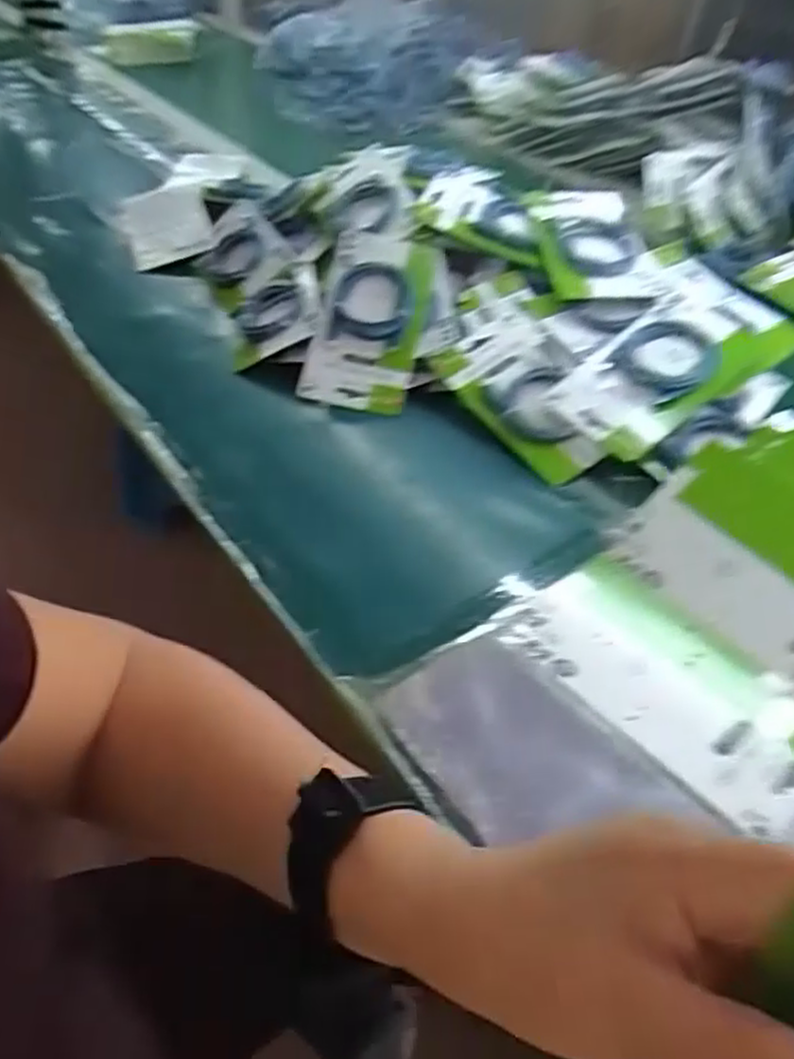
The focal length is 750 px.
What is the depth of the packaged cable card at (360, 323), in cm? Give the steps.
Edge pixels: (392, 236), (347, 410)
Physical size: about 17.6 cm
Size in pixels = sqrt((392 - 347)^2 + (410 - 236)^2) = 180 px
Depth = focal length * physical size / size in pixels = 750 * 17.6 / 180 = 73.3 cm
